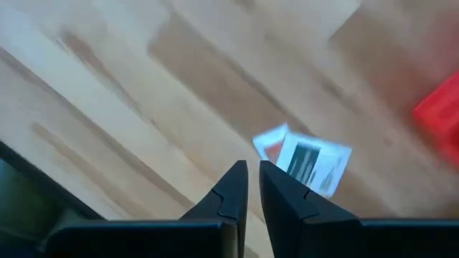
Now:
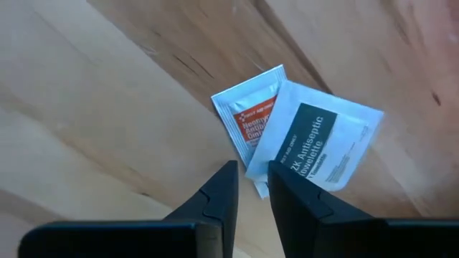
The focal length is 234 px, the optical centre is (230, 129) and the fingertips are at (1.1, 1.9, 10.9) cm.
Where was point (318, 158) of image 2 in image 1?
[311, 173]
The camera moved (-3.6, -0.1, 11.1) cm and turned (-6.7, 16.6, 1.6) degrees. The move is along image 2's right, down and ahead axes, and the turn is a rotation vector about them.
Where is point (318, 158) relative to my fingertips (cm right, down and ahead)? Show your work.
In image 1: (311, 173)
Lens distortion: small
With the camera's turn undone = (311, 173) rotated by (6.7, -16.6, -1.6) degrees = (240, 142)
Parallax in x = 240 - 318 = -78 px
Pixels from centre = 240 - 230 = 10 px
Depth = (focal length · move right - pixels from centre · move ahead) / parallax = (234 · (-3.6) - 10 · 11.1) / (-78) = (-842.4 - 111) / (-78) = -953.4 / (-78) = 12.2 cm
Right of the camera = (x - centre x) · depth / focal length = (318 - 230) · 12.2 / 234 = 4.6 cm
Down from the camera = (y - centre y) · depth / focal length = (158 - 129) · 12.2 / 234 = 1.5 cm
Offset = (right, down, depth) - fingertips = (4.6, 1.5, 12.2) - (1.1, 1.9, 10.9) = (3.5, -0.4, 1.3) cm
Would the fingertips close on that exact spot? maybe
